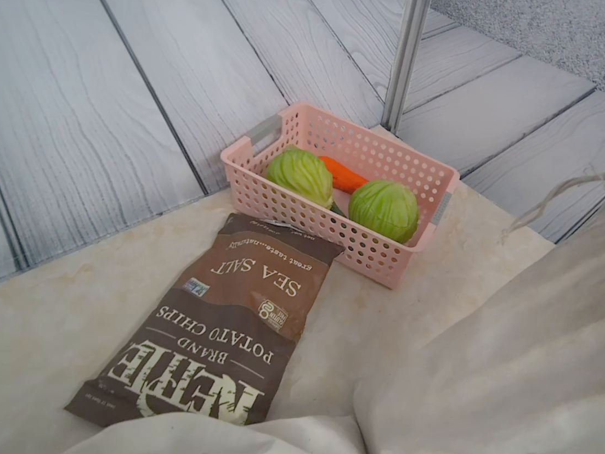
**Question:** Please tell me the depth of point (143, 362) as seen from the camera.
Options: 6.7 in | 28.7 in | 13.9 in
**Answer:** 13.9 in

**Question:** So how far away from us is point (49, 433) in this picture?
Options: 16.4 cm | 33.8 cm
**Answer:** 33.8 cm

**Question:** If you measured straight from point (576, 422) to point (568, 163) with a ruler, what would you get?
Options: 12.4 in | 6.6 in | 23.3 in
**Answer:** 23.3 in

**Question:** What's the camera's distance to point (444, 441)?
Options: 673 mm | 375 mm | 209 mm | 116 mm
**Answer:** 209 mm

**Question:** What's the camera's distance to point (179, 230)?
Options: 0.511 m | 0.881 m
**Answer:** 0.511 m

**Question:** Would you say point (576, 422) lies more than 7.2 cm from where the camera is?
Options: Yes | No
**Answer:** Yes

